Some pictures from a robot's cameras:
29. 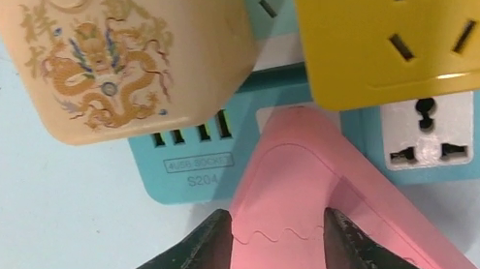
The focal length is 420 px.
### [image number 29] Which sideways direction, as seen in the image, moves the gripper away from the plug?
Left

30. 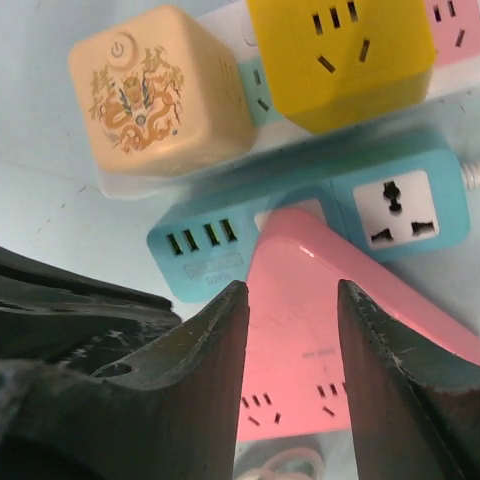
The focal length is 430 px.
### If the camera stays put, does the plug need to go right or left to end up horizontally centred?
Left

